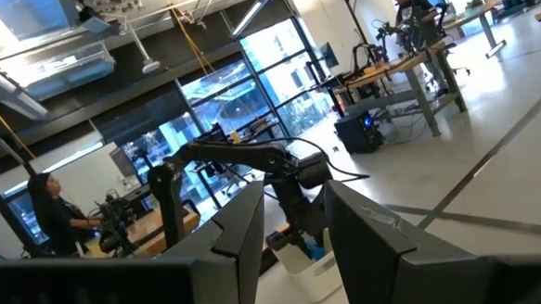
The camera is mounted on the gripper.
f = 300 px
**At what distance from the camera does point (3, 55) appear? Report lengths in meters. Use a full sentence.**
Judging by eye, point (3, 55) is 2.82m from the camera.

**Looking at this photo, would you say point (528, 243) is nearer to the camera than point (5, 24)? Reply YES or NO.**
YES

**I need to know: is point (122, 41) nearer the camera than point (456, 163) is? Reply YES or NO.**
NO

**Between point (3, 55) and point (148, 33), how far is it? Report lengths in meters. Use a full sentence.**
The distance from point (148, 33) to point (3, 55) is 1.68m.

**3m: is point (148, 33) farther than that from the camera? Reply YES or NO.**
YES

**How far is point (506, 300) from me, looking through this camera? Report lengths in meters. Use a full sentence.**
In this image, the depth of point (506, 300) is roughly 0.04m.

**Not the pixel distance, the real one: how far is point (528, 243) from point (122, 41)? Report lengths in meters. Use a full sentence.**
Point (528, 243) and point (122, 41) are 4.49m apart.

